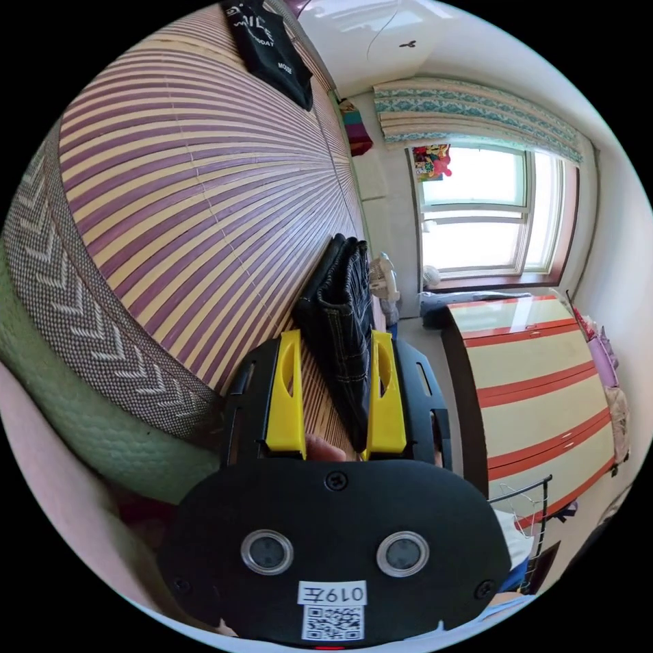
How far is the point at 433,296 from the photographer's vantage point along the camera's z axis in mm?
2012

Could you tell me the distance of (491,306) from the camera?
1625mm

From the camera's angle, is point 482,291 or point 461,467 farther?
point 482,291

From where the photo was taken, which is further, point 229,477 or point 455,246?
point 455,246

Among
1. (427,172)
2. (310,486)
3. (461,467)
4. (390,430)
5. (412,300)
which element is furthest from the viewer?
(412,300)

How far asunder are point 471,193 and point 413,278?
1.32 metres

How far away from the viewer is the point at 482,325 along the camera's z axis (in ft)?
4.92

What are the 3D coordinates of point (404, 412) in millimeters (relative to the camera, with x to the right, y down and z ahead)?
(32, 35, 70)

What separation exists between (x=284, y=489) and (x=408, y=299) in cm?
266.3

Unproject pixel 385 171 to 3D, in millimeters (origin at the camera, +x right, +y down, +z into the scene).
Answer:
(521, -1406, 1357)

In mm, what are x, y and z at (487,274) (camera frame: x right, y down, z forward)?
(2180, -728, 2006)

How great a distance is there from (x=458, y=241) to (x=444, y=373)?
166.2cm

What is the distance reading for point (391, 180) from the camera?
140.9cm

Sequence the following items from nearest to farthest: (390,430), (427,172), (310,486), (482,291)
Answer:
(310,486) → (390,430) → (427,172) → (482,291)

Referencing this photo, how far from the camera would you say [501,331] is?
135.1 centimetres

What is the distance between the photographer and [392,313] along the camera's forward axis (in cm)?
217.8

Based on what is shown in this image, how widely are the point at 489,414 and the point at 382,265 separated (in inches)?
49.14

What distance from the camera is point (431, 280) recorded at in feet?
7.27

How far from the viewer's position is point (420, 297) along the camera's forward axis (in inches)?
82.08

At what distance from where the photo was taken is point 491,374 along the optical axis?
111.9 cm

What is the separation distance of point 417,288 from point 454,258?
2.293ft

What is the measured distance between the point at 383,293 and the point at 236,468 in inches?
48.11
